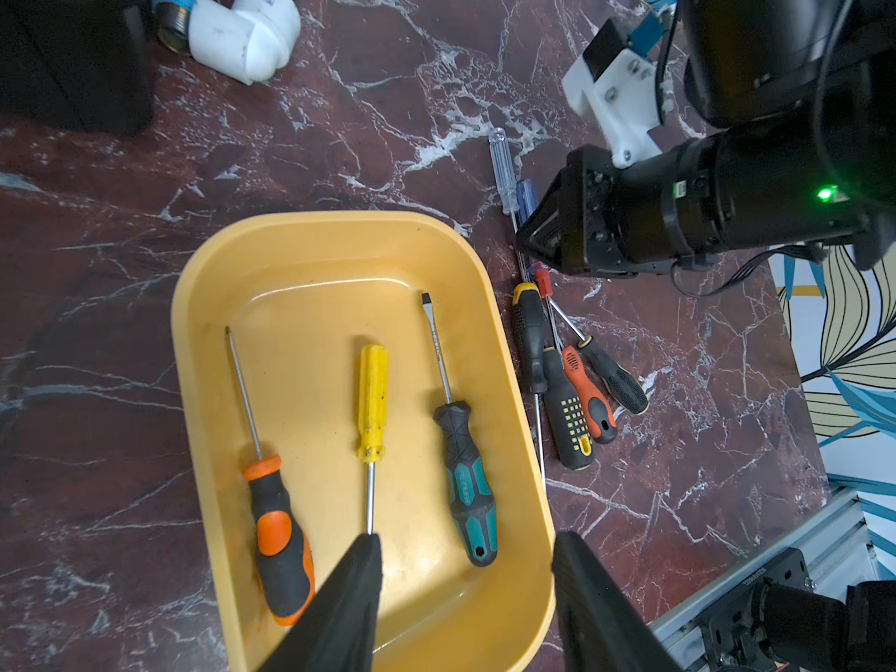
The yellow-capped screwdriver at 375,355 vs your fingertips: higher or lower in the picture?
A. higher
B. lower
A
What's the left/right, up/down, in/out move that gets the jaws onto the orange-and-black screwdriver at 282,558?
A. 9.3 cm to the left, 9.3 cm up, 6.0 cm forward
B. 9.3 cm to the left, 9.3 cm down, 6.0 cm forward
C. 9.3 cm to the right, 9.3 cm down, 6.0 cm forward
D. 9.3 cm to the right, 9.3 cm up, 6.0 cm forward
B
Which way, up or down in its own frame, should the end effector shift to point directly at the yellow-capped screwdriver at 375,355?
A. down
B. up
A
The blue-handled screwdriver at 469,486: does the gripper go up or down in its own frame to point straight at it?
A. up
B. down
B
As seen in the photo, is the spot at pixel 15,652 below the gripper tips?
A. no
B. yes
B
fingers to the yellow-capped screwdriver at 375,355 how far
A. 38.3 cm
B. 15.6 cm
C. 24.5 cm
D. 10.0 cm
B
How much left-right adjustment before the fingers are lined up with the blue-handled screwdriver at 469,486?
0.2 cm to the right.
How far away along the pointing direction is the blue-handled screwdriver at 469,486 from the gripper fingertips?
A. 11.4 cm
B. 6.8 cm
A
